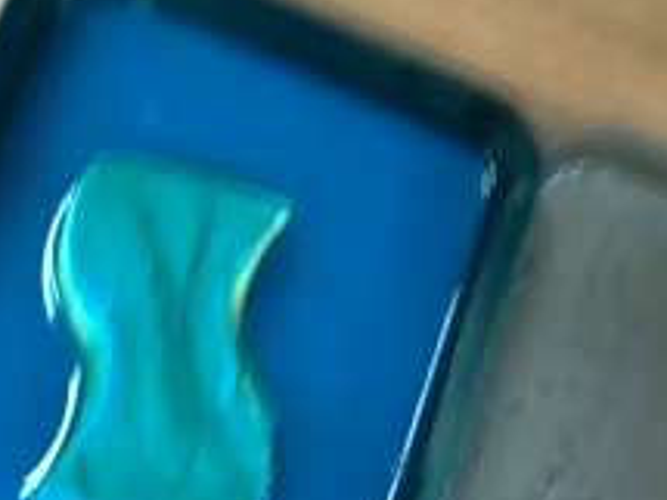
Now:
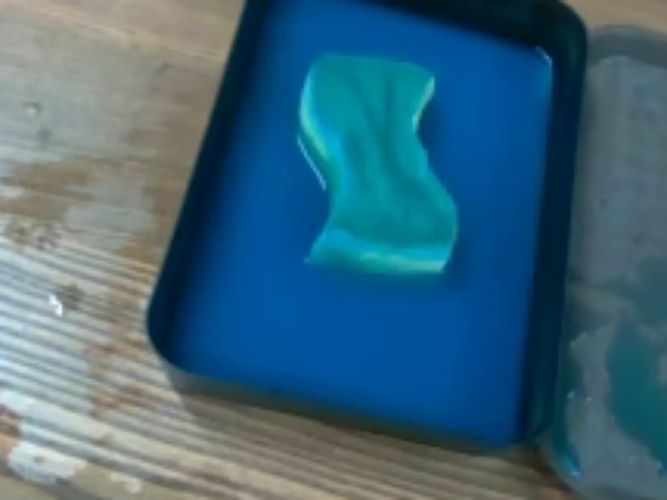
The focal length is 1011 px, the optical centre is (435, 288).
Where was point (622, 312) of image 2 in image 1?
out of view
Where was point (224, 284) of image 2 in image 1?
out of view
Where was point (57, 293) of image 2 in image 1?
out of view
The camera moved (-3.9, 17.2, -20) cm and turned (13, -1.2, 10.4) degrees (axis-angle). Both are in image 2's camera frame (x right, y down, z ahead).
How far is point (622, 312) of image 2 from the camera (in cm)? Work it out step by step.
In image 1: out of view, so can't triangulate
Estimated depth ~ 53.3 cm
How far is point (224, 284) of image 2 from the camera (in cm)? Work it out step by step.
In image 1: out of view, so can't triangulate
Estimated depth ~ 48.2 cm
